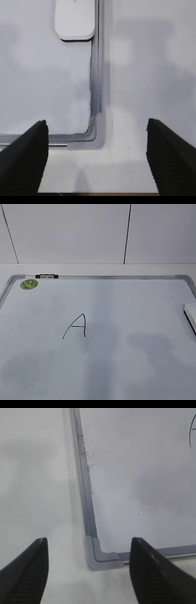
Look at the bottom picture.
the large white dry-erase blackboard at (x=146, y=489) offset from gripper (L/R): right by 9.3 centimeters
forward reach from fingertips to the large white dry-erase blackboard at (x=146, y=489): 20.2 centimeters
